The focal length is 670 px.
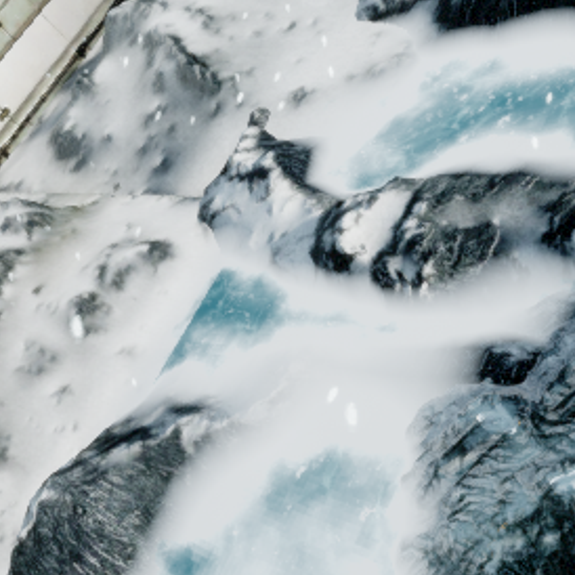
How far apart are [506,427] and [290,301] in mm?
2548

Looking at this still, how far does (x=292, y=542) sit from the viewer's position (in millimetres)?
4256

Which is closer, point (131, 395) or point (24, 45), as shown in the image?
point (131, 395)

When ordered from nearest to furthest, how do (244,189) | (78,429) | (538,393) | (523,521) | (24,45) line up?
(523,521) → (538,393) → (78,429) → (244,189) → (24,45)

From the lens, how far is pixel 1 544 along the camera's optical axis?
5.29 metres

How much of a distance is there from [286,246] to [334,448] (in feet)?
6.23

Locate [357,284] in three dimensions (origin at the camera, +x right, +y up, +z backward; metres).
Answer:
(0.46, 0.01, -5.05)

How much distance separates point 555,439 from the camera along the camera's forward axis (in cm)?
314

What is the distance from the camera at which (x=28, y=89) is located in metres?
10.8

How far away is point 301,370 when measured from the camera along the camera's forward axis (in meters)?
4.89

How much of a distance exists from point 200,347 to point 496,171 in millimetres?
2689

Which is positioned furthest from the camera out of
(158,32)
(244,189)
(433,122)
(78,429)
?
(158,32)

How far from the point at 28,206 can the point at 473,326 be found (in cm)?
547

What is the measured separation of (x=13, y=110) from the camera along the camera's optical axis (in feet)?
34.7

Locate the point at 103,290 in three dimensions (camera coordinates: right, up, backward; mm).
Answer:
(-1861, -35, -6518)

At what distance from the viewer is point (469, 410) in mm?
3562

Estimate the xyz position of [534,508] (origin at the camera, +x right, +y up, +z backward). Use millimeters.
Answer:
(980, -919, -2975)

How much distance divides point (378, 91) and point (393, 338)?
117 inches

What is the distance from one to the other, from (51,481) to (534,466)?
3195 mm

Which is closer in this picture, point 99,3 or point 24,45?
point 24,45

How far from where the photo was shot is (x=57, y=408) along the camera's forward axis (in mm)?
5952

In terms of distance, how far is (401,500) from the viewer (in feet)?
12.8

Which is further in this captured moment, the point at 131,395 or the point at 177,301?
the point at 177,301
